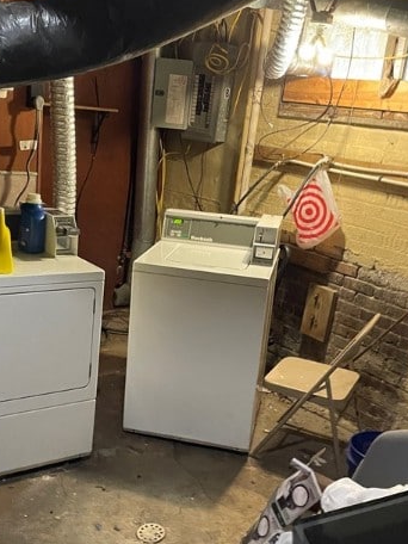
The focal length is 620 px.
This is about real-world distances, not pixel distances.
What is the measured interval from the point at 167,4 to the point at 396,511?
1.51 metres

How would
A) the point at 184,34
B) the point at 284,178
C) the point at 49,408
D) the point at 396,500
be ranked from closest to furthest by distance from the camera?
the point at 396,500 < the point at 184,34 < the point at 49,408 < the point at 284,178

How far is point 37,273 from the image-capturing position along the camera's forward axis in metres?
2.51

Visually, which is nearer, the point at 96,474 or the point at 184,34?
the point at 184,34

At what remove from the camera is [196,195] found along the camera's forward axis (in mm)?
4532

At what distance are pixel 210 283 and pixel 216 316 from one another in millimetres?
160

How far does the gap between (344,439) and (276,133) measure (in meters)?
1.96

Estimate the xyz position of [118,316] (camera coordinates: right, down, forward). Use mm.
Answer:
(-649, 341, 4681)

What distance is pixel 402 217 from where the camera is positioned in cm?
341

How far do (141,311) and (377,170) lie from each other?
153cm

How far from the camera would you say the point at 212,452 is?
308cm

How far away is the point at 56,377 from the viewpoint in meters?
2.67

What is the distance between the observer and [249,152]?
4.20 m

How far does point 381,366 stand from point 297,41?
1.85m

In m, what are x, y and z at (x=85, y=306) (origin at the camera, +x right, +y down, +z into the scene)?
(-0.52, 0.15, 2.67)

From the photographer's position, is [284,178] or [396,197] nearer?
[396,197]

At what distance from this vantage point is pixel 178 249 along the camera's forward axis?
3222 millimetres

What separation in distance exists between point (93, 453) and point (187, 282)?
952mm

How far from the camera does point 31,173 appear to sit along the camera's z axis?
345 centimetres

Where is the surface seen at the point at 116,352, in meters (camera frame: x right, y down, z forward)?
(-0.59, 0.54, 4.14)

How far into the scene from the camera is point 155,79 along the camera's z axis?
423cm

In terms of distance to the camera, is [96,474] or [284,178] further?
[284,178]

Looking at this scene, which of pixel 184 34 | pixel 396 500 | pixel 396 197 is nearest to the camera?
pixel 396 500
